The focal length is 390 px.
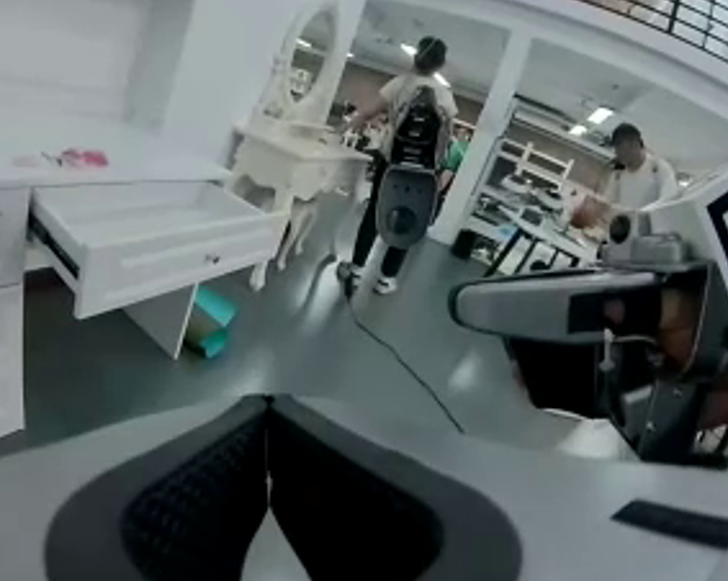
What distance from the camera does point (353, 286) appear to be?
2.622 metres

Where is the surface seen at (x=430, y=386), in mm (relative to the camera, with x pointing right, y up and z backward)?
(338, -483, -2025)

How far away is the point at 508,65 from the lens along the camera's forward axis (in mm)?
3649

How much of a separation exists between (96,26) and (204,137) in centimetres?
79.0

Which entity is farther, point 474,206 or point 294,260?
point 474,206

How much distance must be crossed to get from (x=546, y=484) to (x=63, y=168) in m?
0.868

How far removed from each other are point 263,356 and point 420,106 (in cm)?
142.4

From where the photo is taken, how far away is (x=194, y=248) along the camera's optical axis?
0.719 meters

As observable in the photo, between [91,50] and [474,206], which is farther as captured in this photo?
[474,206]

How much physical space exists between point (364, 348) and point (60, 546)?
202.4cm

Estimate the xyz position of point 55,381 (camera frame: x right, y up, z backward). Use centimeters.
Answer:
(-94.5, -34.0, -100.0)

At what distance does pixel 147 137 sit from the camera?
41.54 inches

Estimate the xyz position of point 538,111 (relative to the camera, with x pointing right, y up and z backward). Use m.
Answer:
(2.611, 2.417, -5.202)

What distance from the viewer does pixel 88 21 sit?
2.738 feet

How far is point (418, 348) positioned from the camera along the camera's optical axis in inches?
89.91

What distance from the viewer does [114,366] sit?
118.9cm

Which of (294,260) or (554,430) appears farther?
(294,260)

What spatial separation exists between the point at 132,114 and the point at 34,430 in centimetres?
111.8

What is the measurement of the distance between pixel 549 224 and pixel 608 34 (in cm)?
226.4

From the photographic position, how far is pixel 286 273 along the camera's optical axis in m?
2.364

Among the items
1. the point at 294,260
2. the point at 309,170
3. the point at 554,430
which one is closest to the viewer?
the point at 309,170

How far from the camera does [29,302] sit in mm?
1162

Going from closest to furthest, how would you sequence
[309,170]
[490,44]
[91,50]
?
[91,50] → [309,170] → [490,44]
